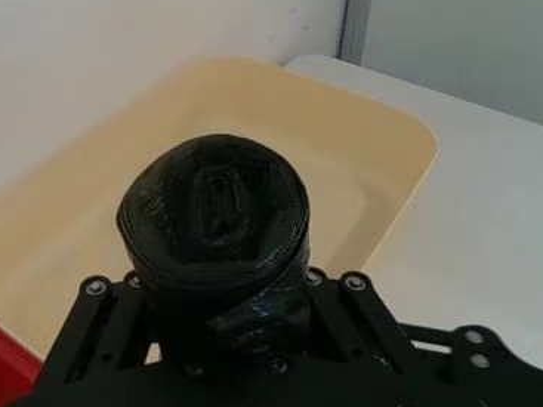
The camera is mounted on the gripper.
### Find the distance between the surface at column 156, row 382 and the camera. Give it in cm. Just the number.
10.9

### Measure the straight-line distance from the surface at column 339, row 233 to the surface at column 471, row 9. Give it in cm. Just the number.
41.2

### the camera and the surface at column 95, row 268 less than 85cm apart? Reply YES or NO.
YES

